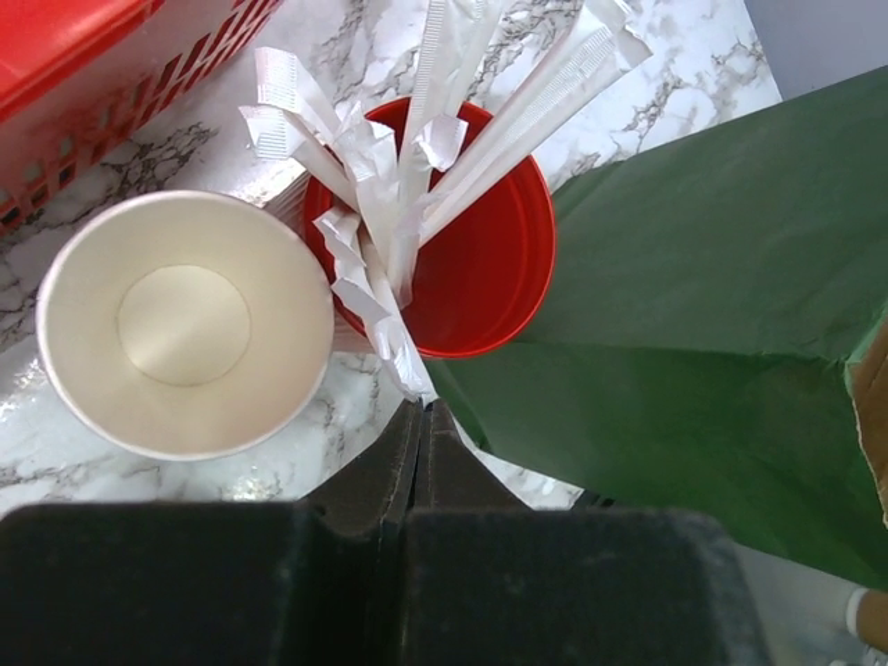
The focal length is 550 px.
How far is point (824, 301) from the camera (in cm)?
16.2
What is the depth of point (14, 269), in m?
0.26
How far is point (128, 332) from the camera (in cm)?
25.5
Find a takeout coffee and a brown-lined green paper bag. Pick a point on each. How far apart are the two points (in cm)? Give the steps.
Takeout coffee: pixel (186, 305), depth ≈ 26.8 cm
Brown-lined green paper bag: pixel (691, 361), depth ≈ 18.2 cm
Gap across the image ≈ 21.3 cm
Depth gap = 26.8 − 18.2 = 8.6 cm
Total distance = √(gap across the image² + depth gap²) = √(21.3² + 8.6²) = 23.0 cm
